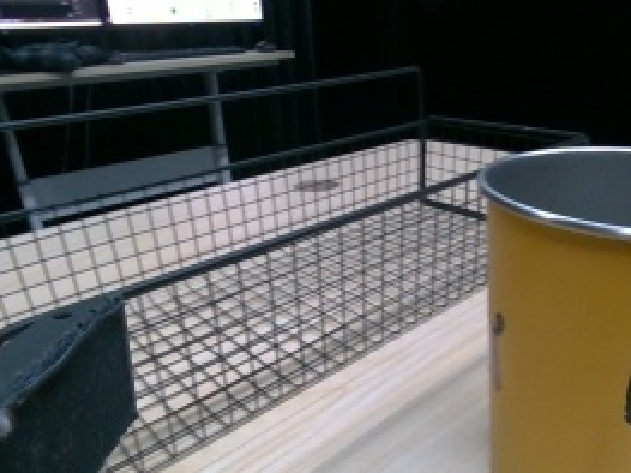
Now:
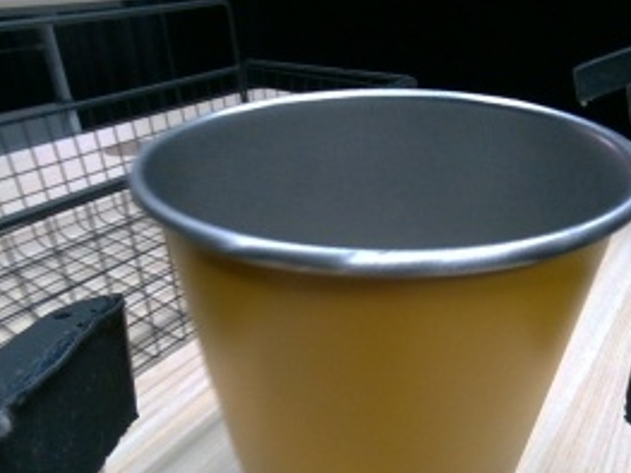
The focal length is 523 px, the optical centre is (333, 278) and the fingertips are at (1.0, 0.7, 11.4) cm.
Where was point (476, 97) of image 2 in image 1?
out of view
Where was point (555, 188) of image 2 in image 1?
out of view
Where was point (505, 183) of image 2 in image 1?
out of view
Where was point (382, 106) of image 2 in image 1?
[611, 159]
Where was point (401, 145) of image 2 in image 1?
[624, 186]
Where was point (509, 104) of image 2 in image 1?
out of view
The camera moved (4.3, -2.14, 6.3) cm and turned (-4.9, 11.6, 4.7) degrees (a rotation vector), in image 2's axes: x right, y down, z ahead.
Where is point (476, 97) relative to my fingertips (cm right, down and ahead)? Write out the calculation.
Same point in image 1: out of view, so can't triangulate
Estimated depth ≈ 12.0 cm
Right of the camera = (x - centre x) × depth / focal length = (476 - 333) × 12.0 / 523 = 3.3 cm
Down from the camera = (y - centre y) × depth / focal length = (97 - 278) × 12.0 / 523 = -4.2 cm
Offset = (right, down, depth) - fingertips = (3.3, -4.2, 12.0) - (1.0, 0.7, 11.4) = (2.3, -4.9, 0.6) cm
Between the fingers? no
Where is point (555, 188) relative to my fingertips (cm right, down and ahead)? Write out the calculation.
Same point in image 1: out of view, so can't triangulate
Estimated depth ≈ 10.6 cm
Right of the camera = (x - centre x) × depth / focal length = (555 - 333) × 10.6 / 523 = 4.5 cm
Down from the camera = (y - centre y) × depth / focal length = (188 - 278) × 10.6 / 523 = -1.8 cm
Offset = (right, down, depth) - fingertips = (4.5, -1.8, 10.6) - (1.0, 0.7, 11.4) = (3.5, -2.5, -0.8) cm
Between the fingers? no
